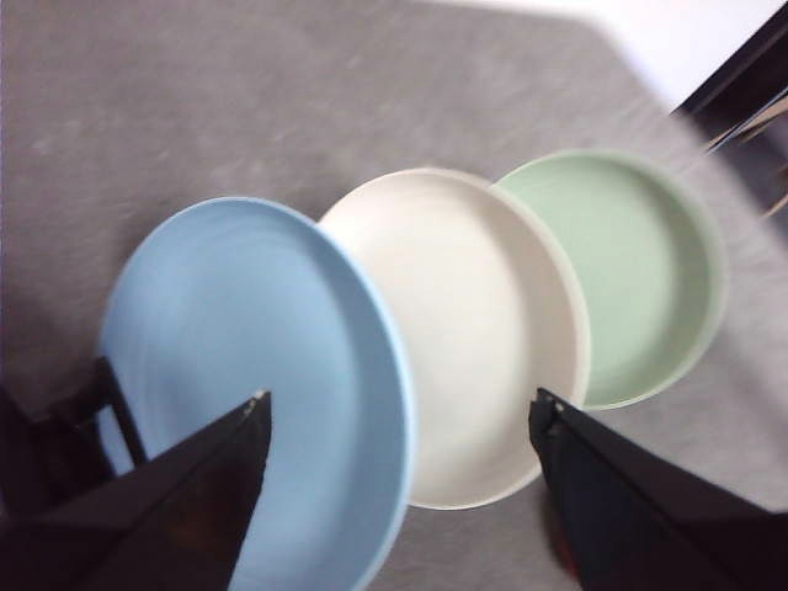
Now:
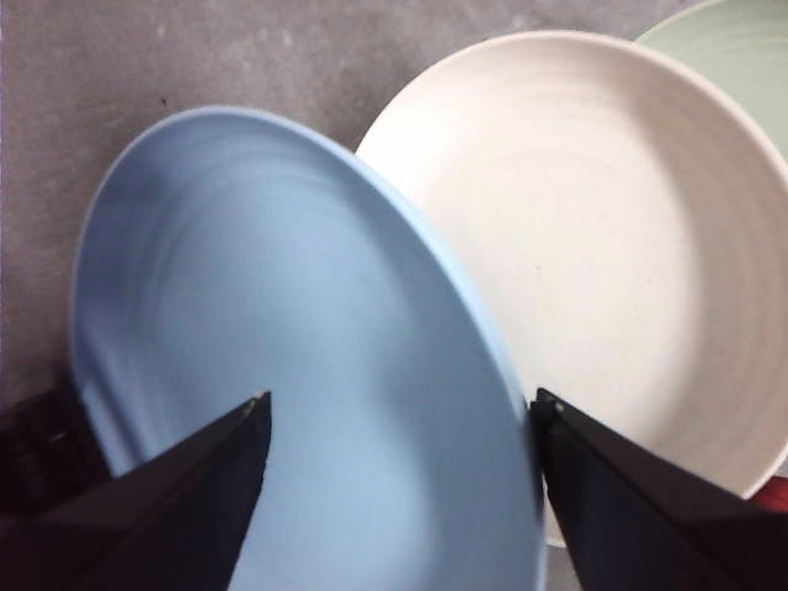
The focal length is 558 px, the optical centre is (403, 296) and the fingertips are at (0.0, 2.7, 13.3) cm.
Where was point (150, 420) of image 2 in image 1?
[150, 420]
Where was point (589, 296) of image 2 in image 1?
[461, 332]
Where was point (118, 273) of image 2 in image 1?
[143, 307]
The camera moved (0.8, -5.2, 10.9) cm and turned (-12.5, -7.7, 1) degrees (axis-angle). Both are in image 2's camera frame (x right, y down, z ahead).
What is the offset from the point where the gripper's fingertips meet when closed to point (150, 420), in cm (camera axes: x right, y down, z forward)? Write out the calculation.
Same point in image 1: (150, 420)
Lens distortion: small
With the camera's turn undone = (150, 420) rotated by (12.5, 7.7, -1) degrees = (242, 297)
Parallax in y = 297 - 420 = -123 px
Pixels from centre = 297 - 296 = 1 px
Depth = (focal length * move down - pixels from centre * move ahead) / parallax = (558 * (-5.2) - 1 * 10.9) / (-123) = (-2901.6 - 10.9) / (-123) = -2912.5 / (-123) = 23.7 cm
Right of the camera ~ -10.6 cm
Down from the camera ~ 5.2 cm
From the fingertips = (right, down, depth) - fingertips = (-10.6, 5.2, 23.7) - (0.0, 2.7, 13.3) = (-10.6, 2.5, 10.4) cm
Between the fingers? no
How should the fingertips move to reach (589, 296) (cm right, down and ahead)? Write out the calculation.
Same point in image 1: (461, 332)
Lens distortion: small
With the camera's turn undone = (461, 332) rotated by (12.5, 7.7, -1) degrees = (539, 207)
Parallax in y = 207 - 296 = -89 px
Pixels from centre = 207 - 296 = -89 px
Depth = (focal length * move down - pixels from centre * move ahead) / parallax = (558 * (-5.2) - (-89) * 10.9) / (-89) = (-2901.6 - (-970.1)) / (-89) = -1931.5 / (-89) = 21.7 cm
Right of the camera = (x - centre x) * depth / focal length = (589 - 403) * 21.7 / 558 = 7.2 cm
Down from the camera = (y - centre y) * depth / focal length = (296 - 296) * 21.7 / 558 = 0.0 cm
From the fingertips = (right, down, depth) - fingertips = (7.2, 0.0, 21.7) - (0.0, 2.7, 13.3) = (7.2, -2.7, 8.4) cm
Between the fingers? no
